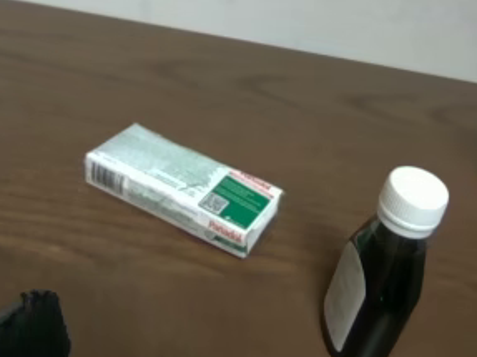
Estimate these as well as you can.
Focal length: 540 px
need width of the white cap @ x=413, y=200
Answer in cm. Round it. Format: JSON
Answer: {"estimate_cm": 3}
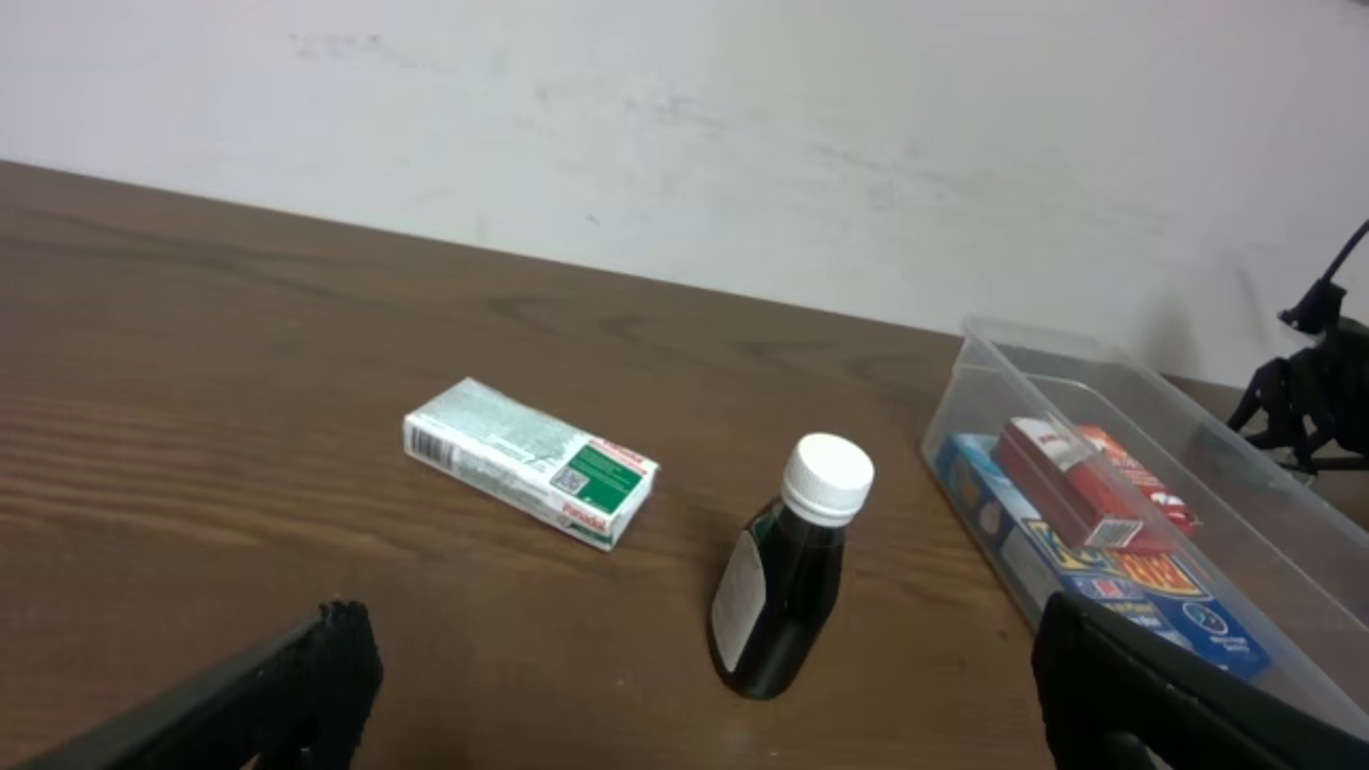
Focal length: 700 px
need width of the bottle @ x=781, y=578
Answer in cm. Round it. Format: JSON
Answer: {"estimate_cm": 4}
